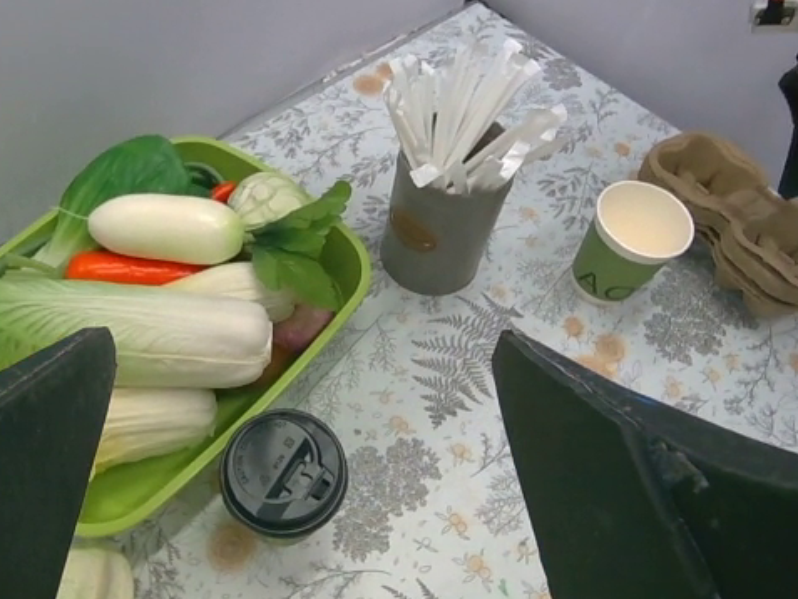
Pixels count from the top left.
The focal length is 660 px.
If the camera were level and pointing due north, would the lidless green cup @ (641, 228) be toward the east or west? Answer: east
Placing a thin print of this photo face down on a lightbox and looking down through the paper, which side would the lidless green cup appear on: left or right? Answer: left
